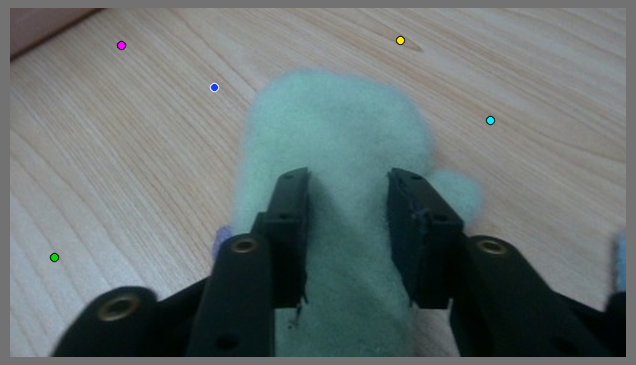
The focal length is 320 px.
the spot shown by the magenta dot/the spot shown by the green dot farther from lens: the spot shown by the magenta dot
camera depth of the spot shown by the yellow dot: 0.155m
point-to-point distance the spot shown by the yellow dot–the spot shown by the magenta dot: 0.144m
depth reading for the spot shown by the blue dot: 0.147m
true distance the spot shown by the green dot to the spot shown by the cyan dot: 0.178m
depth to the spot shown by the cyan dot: 0.131m
